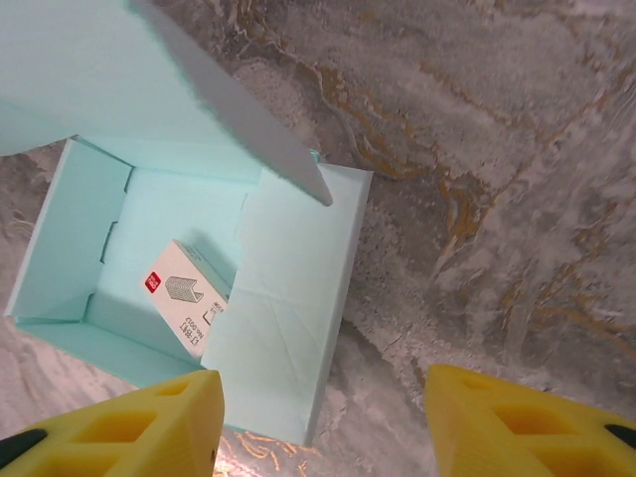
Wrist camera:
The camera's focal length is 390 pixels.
Input: For a narrow frame that holds only half the photo, right or left, which half should go in so the part of the paper box at 175,154 is included?
Output: Left.
Input: To set a sponge in the opposite half of the image from the part of the paper box at 175,154, should the robot put it in the right or left half?
Output: Right.
Input: If I push the small white staple box at 177,285 from its right side, will it move away from the centre or toward the centre of the photo?
Output: Away from the centre.
